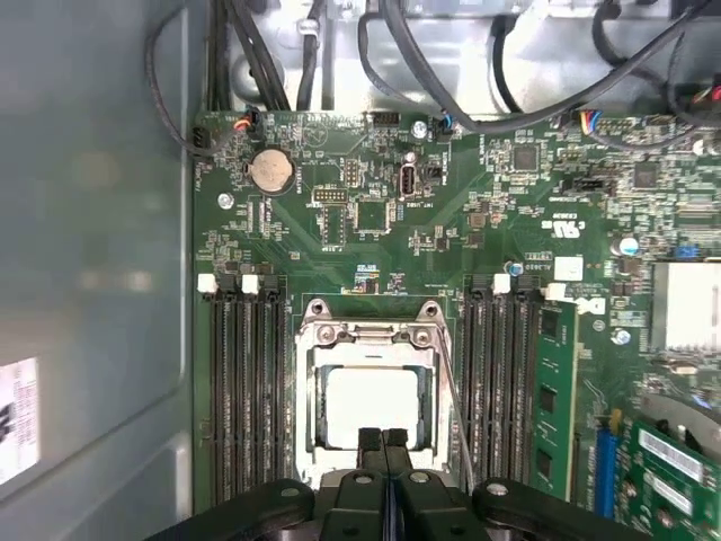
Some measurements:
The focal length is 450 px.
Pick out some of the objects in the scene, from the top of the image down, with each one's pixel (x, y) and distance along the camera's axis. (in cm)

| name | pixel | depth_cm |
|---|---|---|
| black cable | [247, 20] | 22.2 |
| black cable | [501, 25] | 21.9 |
| black cable | [310, 42] | 23.1 |
| black cable | [410, 51] | 16.0 |
| black cable | [642, 73] | 20.7 |
| black cable | [267, 96] | 22.8 |
| black cable | [700, 121] | 20.3 |
| black cable | [688, 131] | 20.8 |
| black cable | [224, 139] | 20.1 |
| green expansion card | [557, 273] | 21.7 |
| black memory slot | [216, 306] | 21.9 |
| silver heatsink | [686, 315] | 20.6 |
| black memory slot | [525, 317] | 21.5 |
| black memory slot | [503, 357] | 21.7 |
| black memory slot | [278, 366] | 22.1 |
| black memory slot | [245, 407] | 22.3 |
| blue connector slot | [606, 443] | 21.2 |

